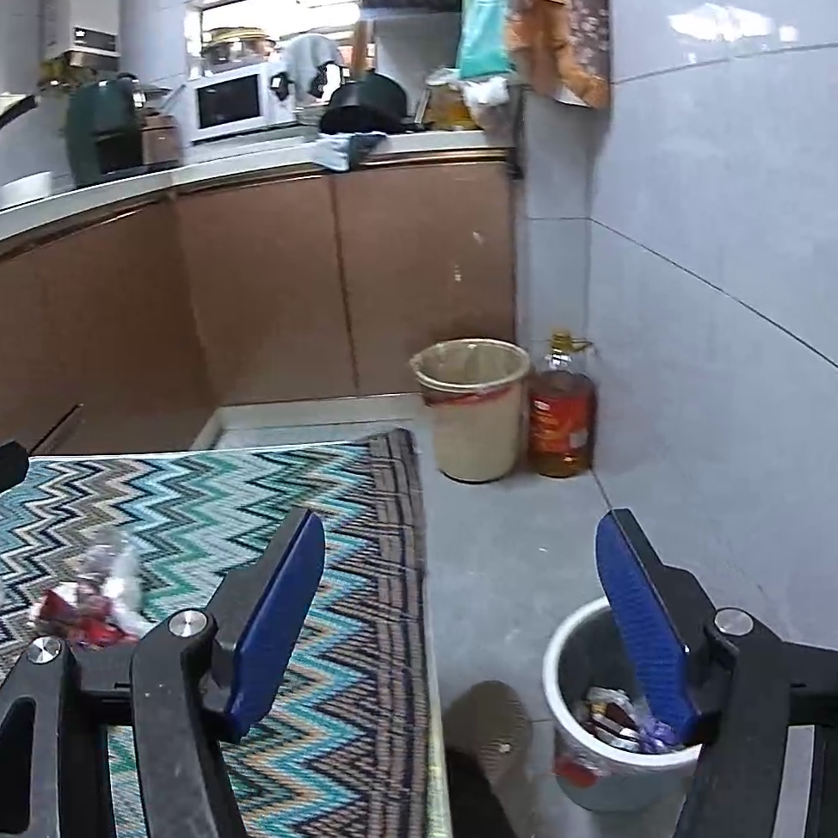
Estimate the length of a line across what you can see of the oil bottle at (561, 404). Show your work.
Real span ≈ 36.5 cm
Edge pixels: (561, 478), (563, 330)
Span in the image = sqrt((563 - 561)^2 + (478 - 330)^2) = 148 px
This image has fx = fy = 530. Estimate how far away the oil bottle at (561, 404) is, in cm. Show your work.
Distance = focal length * real span / span in the image = 530 * 36.5 / 148 = 130.7 cm
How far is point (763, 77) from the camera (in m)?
0.437
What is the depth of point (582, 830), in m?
0.522
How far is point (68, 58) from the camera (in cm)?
109.8
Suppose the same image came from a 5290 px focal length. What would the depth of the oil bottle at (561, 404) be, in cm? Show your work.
Distance = focal length * real span / span in the image = 5290 * 36.5 / 148 = 1304.6 cm
